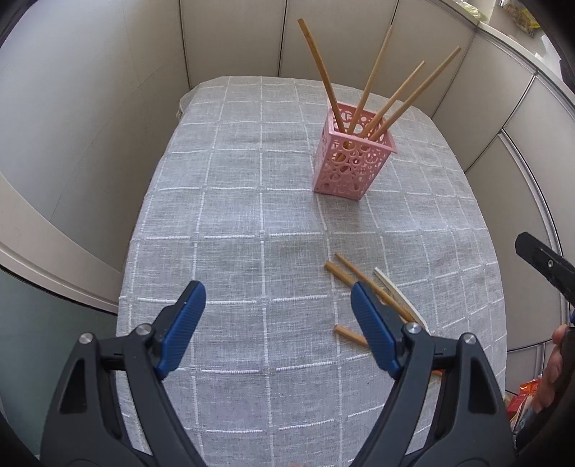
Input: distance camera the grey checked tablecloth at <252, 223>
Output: 23.8 centimeters
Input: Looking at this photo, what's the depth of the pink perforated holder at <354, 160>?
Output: 22.1 centimeters
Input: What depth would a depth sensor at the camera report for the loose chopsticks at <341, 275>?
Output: 21.6 centimeters
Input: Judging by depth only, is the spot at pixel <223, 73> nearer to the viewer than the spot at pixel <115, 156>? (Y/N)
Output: N
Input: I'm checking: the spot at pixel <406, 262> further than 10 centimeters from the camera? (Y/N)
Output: Y
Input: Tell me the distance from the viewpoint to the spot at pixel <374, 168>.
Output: 22.1 centimeters
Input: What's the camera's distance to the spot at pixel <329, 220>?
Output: 25.2 centimeters
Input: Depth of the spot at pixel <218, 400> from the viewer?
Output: 15.0 centimeters
